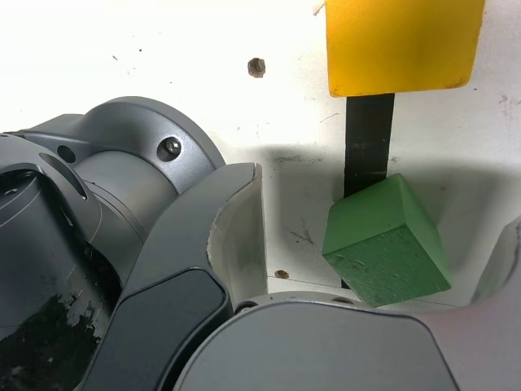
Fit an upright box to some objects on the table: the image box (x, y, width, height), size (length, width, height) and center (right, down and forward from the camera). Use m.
1. green cube: [322, 174, 129, 132]; [0.041, 0.040, 0.041]; [0.060, 0.020, 0.152] m

